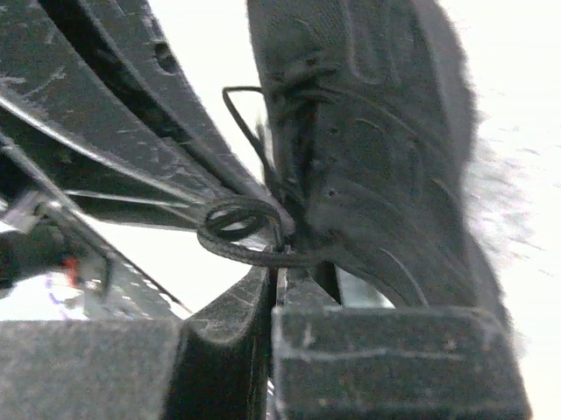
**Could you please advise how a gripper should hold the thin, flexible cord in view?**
Pinch it gently but firmly

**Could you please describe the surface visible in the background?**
It is a pale, mostly white surface that looks blurry and overexposed.

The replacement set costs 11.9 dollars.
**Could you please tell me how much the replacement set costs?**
11.9 dollars

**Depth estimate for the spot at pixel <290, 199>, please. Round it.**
0.17 metres.

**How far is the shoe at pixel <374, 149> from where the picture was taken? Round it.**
0.16 metres.

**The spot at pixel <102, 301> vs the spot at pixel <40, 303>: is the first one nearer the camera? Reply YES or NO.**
YES.

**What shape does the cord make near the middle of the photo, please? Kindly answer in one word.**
Loop

